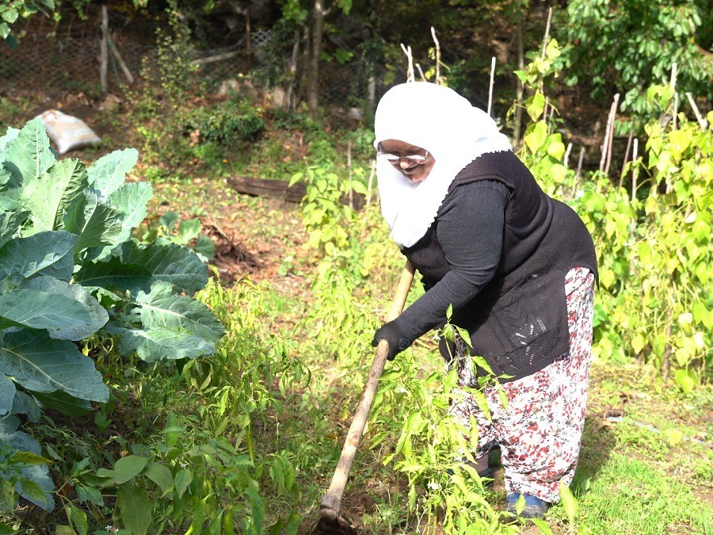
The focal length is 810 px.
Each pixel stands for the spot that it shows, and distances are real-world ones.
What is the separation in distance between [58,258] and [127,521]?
0.95 m

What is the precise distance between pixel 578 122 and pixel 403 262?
8.40 meters

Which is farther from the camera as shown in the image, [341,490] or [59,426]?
[59,426]

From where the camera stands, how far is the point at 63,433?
252 cm

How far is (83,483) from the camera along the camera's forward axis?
2.19 meters

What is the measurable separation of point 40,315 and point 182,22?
11.1 meters

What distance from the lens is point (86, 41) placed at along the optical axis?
1236 centimetres

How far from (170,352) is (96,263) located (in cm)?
41

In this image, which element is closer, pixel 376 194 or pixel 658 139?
pixel 658 139

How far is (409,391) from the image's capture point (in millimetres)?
2550

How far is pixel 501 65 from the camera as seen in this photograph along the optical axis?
12.3 meters

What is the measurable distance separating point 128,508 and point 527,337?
1.43 metres

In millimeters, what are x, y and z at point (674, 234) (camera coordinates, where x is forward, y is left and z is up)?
(4375, -1737, 182)

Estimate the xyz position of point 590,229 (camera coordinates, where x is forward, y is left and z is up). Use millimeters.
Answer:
(4660, -1356, 220)

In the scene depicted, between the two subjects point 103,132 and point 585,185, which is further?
point 103,132

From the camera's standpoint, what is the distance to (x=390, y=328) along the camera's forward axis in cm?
253

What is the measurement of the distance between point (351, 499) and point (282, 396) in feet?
2.57

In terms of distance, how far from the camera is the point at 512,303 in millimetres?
2747

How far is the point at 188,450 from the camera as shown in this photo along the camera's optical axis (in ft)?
6.63

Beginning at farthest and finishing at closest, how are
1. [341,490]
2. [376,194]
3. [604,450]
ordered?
[376,194], [604,450], [341,490]

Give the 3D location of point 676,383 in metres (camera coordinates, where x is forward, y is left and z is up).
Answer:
(4.58, -1.83, -0.66)

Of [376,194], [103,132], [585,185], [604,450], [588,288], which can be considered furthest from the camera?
[103,132]

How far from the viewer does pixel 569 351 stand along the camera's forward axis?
9.28 feet
